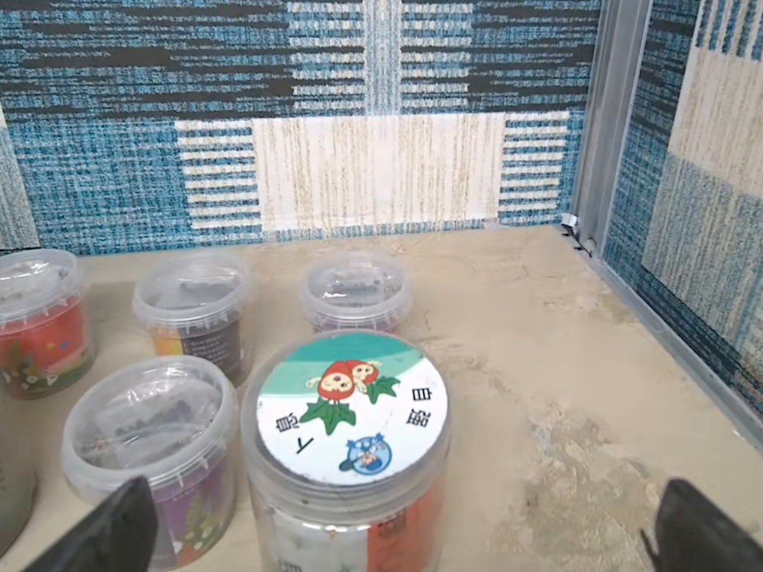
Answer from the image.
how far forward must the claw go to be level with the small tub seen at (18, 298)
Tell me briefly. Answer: About 7.5 inches.
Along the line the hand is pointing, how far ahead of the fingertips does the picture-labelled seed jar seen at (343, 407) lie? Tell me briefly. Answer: Around 3.7 inches to go.
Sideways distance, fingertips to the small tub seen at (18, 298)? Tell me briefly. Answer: About 9.3 inches left, I think.
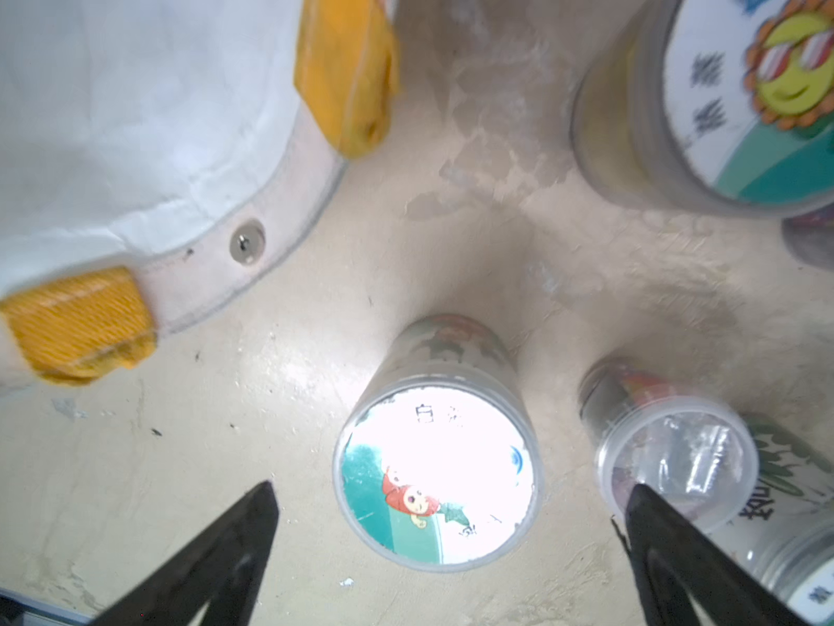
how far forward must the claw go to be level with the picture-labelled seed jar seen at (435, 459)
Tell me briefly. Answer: About 1.4 inches.
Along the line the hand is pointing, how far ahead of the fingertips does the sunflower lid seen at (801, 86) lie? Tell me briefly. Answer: Around 2.2 inches to go.
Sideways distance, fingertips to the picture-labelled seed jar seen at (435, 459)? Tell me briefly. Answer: About 0.3 inches left, I think.
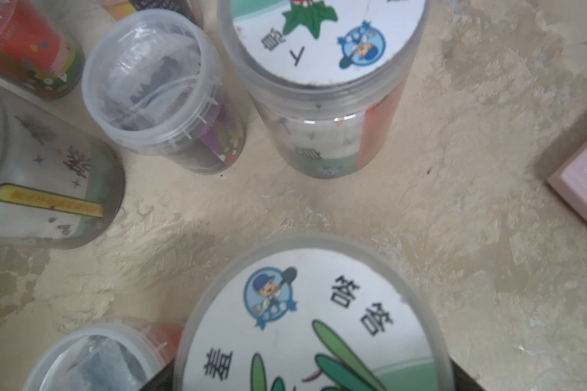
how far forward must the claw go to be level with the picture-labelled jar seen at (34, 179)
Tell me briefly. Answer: About 2.8 inches.
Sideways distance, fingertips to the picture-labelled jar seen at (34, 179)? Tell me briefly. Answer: About 5.9 inches left, I think.
